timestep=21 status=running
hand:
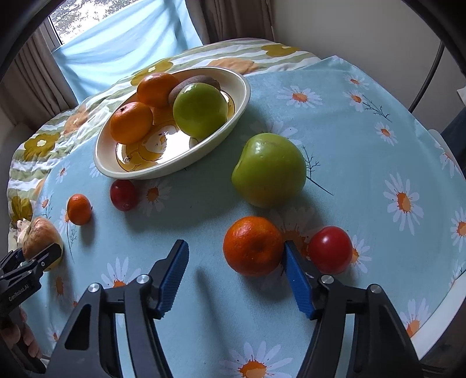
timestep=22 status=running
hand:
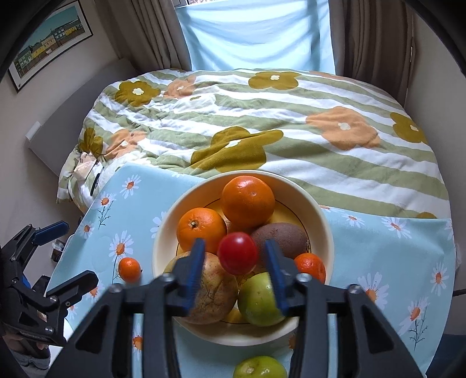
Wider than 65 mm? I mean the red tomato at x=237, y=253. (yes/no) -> no
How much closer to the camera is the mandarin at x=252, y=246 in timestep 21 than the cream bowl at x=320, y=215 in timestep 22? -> 75 mm
